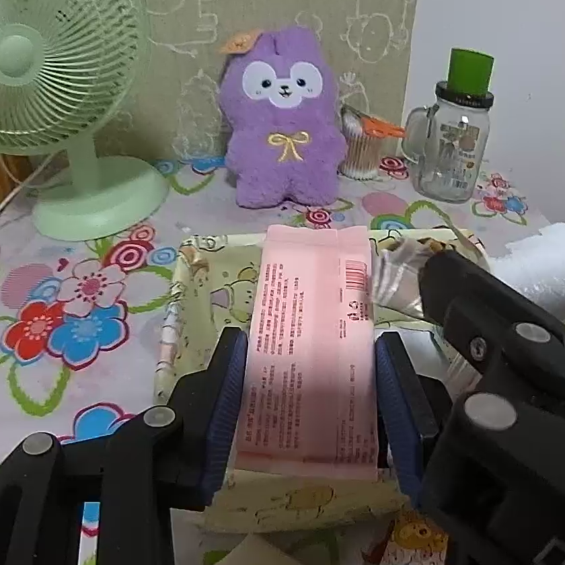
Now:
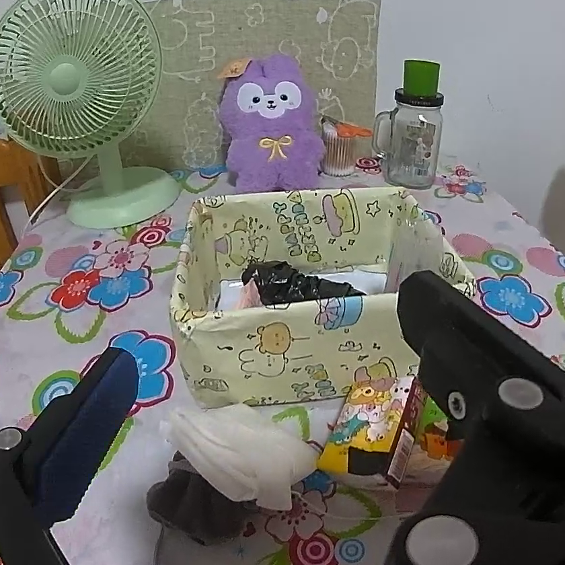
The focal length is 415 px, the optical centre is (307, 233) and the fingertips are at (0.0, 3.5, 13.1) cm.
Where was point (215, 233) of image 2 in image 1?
[212, 284]
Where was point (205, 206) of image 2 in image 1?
[199, 249]
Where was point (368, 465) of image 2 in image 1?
out of view
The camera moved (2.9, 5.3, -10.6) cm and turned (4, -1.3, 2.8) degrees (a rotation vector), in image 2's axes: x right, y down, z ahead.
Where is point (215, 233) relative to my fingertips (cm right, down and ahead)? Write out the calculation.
Same point in image 1: (212, 284)
Lens distortion: small
Corrected for the turn = (212, 284) rotated by (-4, 1.3, -2.8) degrees = (224, 318)
Parallax in y = 318 - 233 = 85 px
Pixels from centre = 318 - 233 = 85 px
Depth = (focal length * move down - pixels from centre * move ahead) / parallax = (415 * 5.3 - 85 * (-10.6)) / 85 = (2199.5 - (-901)) / 85 = 3100.5 / 85 = 36.5 cm
Right of the camera ≈ -8.3 cm
Down from the camera ≈ 0.0 cm
From the fingertips = (right, down, depth) - fingertips = (-8.3, 0.0, 36.5) - (0.0, 3.5, 13.1) = (-8.3, -3.5, 23.4) cm
Between the fingers? no
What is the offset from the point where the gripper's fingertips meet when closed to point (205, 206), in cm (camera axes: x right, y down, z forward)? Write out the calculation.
Same point in image 1: (199, 249)
Lens distortion: small
Corrected for the turn = (199, 249) rotated by (-4, 1.3, -2.8) degrees = (210, 283)
Parallax in y = 283 - 206 = 77 px
Pixels from centre = 283 - 233 = 50 px
Depth = (focal length * move down - pixels from centre * move ahead) / parallax = (415 * 5.3 - 50 * (-10.6)) / 77 = (2199.5 - (-530)) / 77 = 2729.5 / 77 = 35.4 cm
Right of the camera ≈ -9.0 cm
Down from the camera ≈ -2.4 cm
From the fingertips = (right, down, depth) - fingertips = (-9.0, -2.4, 35.4) - (0.0, 3.5, 13.1) = (-9.0, -5.9, 22.3) cm
Between the fingers? no
